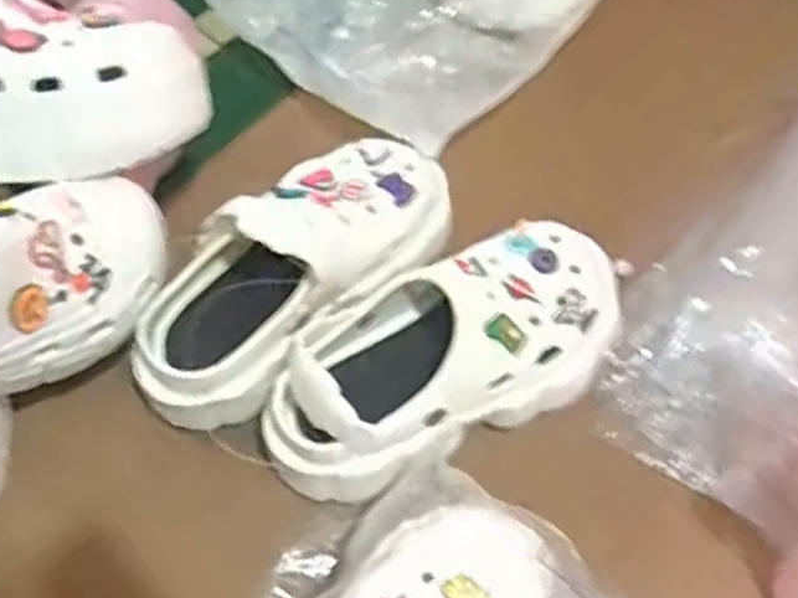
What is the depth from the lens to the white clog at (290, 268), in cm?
64.3
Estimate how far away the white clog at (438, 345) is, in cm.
63.6
